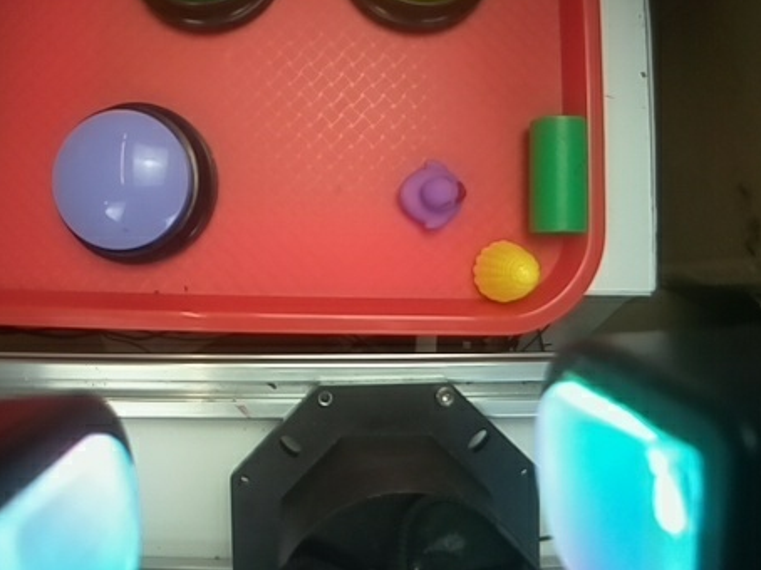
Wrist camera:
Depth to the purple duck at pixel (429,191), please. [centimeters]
About 28.6 cm.

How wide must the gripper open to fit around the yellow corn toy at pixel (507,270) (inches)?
About 1.4 in.

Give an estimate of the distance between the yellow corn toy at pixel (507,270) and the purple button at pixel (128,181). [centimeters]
About 19.8 cm.

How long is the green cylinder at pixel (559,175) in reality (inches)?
About 2.4 in.

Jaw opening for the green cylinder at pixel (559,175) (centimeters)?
About 2.9 cm.

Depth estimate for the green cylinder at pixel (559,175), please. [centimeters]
About 28.5 cm.

